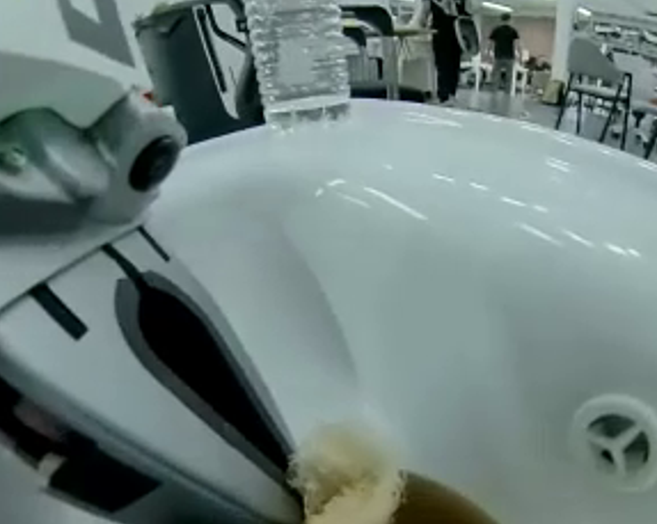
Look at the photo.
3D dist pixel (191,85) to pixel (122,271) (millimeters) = 2434
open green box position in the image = open green box not visible
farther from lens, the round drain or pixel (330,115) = pixel (330,115)
